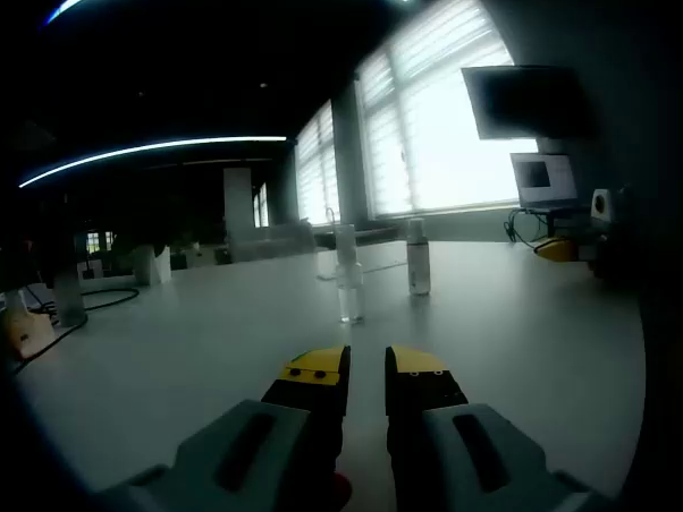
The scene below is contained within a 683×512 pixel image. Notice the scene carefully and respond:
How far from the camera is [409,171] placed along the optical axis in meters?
1.87

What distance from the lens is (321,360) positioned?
98 mm

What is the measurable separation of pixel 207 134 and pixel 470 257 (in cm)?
428.7

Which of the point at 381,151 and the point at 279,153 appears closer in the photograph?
the point at 381,151

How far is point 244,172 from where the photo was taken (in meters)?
5.11

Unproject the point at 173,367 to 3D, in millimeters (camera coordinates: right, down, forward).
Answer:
(-173, 116, 182)

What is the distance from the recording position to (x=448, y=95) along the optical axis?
1315mm

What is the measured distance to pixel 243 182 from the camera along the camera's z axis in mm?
5121

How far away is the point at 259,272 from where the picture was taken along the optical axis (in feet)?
2.50

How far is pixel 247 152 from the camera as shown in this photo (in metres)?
4.65

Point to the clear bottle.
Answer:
[350, 278]

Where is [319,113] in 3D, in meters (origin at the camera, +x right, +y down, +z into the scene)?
(-0.379, -2.217, 3.305)

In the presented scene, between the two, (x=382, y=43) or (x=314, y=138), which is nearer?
(x=382, y=43)

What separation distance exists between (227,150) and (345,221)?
3.36m

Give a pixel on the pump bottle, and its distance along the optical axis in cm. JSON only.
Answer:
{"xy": [418, 257], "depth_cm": 35.2}

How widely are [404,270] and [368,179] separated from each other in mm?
2022

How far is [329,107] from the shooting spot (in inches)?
117.26

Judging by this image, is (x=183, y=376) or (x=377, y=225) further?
(x=377, y=225)

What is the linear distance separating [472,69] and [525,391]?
1181 mm
